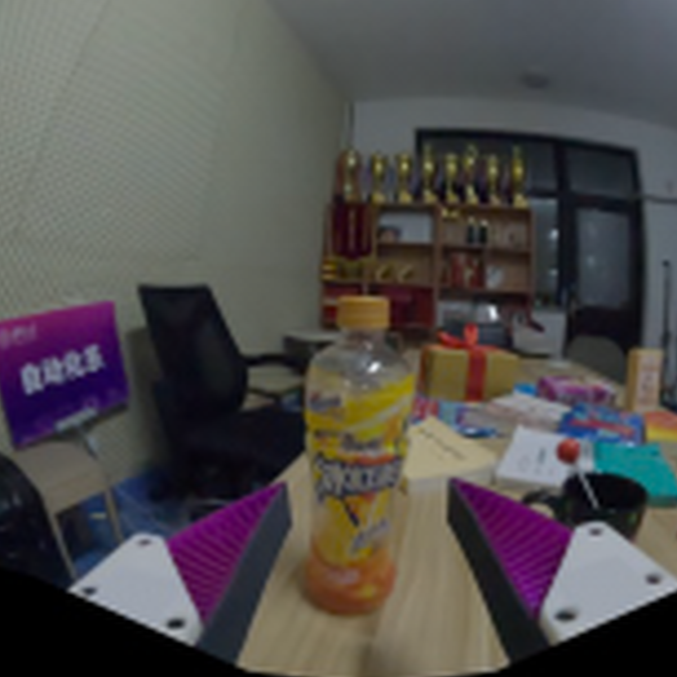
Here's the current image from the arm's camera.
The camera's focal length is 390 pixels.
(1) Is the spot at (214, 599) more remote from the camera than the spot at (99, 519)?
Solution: No
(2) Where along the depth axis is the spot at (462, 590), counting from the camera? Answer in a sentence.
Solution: The spot at (462, 590) sits about 9.3 in away.
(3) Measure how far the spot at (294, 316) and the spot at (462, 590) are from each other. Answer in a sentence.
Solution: The distance is about 104.0 in.
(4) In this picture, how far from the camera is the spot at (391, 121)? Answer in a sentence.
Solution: I'd say 125.9 in.
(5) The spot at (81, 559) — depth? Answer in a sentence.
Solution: It's about 39.0 in away.
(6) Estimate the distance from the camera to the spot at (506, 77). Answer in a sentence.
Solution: I'd estimate 98.4 in.
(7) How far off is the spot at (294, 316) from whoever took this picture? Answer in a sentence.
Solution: I'd estimate 111.1 in.
